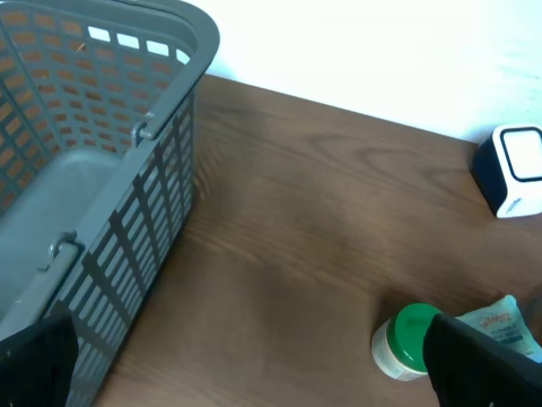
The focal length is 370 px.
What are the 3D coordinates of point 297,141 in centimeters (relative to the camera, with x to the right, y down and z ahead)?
(4.4, -10.5, 63.3)

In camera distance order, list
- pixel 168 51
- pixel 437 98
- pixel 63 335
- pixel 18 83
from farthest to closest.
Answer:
1. pixel 437 98
2. pixel 18 83
3. pixel 168 51
4. pixel 63 335

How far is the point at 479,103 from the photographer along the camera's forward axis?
1.995 ft

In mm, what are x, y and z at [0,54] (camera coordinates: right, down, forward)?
(-304, -167, 390)

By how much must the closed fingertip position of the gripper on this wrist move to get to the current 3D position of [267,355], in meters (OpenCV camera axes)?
(0.001, 0.149, 0.346)

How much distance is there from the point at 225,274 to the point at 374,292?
0.200 meters

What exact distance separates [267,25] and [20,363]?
62.5cm

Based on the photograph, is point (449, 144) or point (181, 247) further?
point (449, 144)

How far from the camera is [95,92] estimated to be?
43.9 cm

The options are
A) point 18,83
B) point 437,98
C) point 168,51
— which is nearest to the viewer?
point 168,51

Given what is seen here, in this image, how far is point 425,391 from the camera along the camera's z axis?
0.437 m

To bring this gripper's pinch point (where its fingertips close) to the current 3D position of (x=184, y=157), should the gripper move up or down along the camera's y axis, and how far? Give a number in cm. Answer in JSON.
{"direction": "up", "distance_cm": 8.2}

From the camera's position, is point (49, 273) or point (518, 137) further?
point (518, 137)

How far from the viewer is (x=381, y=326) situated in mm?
473

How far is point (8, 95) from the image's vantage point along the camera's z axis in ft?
1.373

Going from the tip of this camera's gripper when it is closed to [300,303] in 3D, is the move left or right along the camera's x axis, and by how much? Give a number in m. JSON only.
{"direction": "right", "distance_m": 0.045}

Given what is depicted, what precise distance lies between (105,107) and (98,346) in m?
0.290

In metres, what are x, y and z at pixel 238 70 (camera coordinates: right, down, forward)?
(-0.062, -0.251, 0.691)

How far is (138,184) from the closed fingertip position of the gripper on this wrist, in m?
0.217

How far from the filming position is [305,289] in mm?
489

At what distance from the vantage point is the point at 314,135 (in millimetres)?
645

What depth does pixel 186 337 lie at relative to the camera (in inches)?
17.39

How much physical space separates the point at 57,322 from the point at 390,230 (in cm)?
51.8

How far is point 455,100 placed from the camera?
616 millimetres

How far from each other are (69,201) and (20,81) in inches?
6.50

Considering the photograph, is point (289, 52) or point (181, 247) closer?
point (181, 247)

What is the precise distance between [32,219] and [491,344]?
54.7 centimetres
